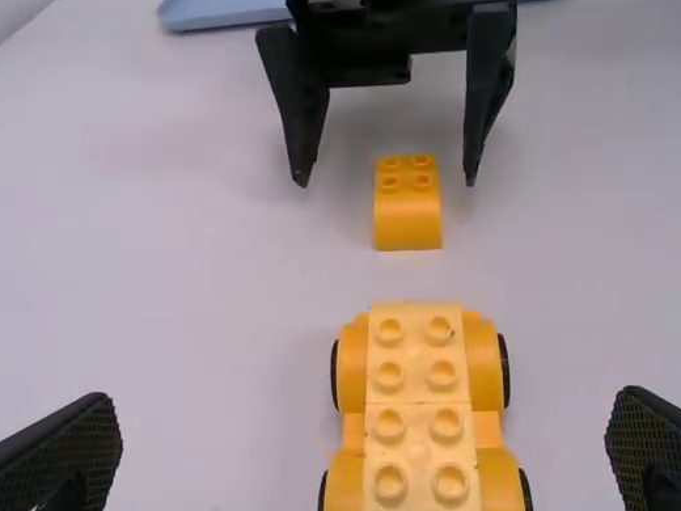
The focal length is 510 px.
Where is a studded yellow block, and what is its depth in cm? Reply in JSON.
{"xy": [407, 188], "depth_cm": 24.4}
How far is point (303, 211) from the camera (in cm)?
27.6
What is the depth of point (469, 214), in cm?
26.0
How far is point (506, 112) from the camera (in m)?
0.32
